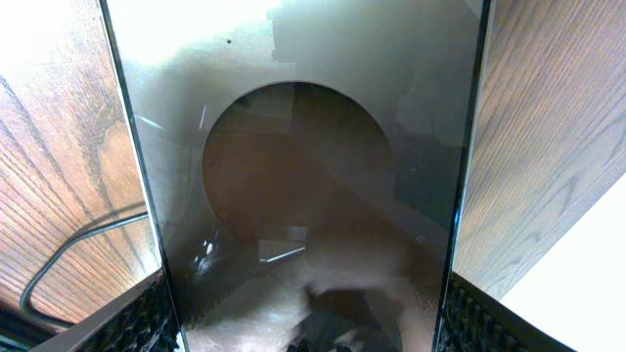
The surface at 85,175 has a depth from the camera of 0.21 metres.
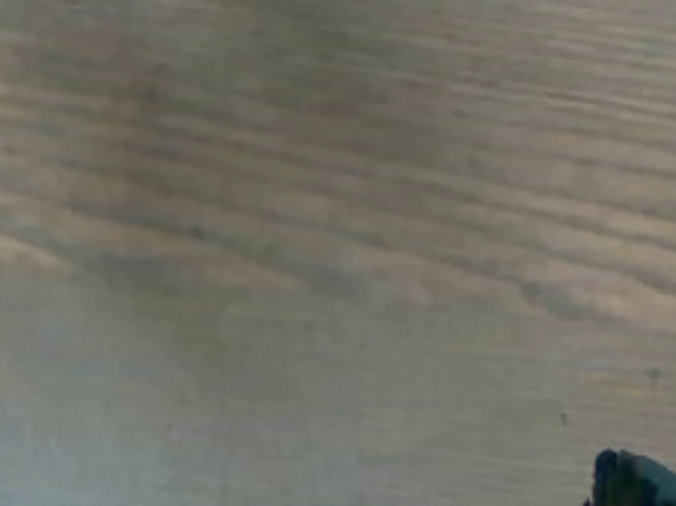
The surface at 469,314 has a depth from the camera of 0.37 metres.
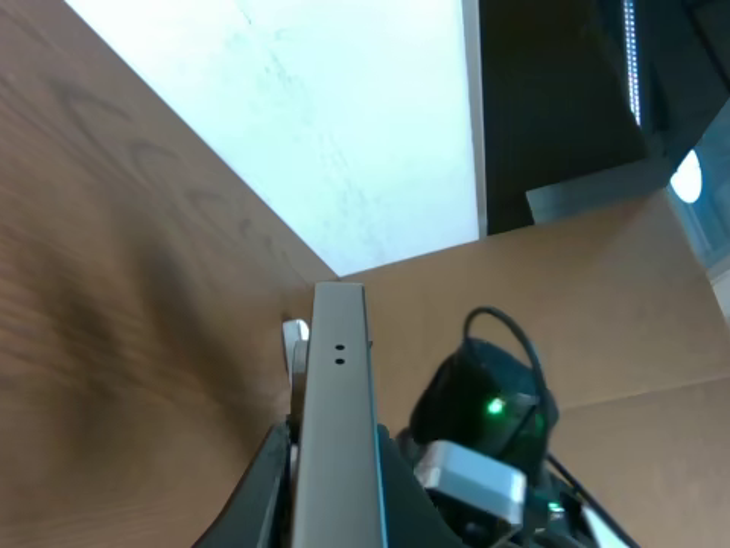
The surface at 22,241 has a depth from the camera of 0.33 metres.
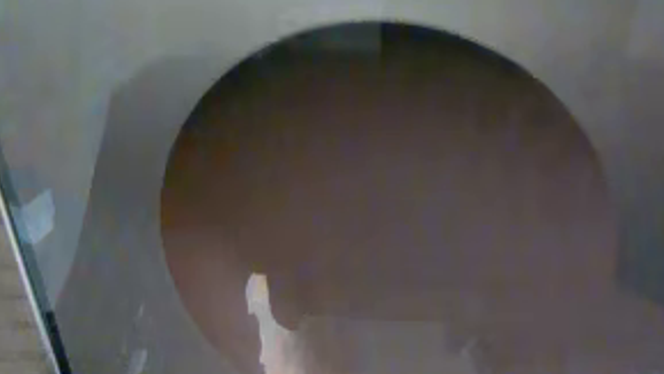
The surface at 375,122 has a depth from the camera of 0.08 metres.
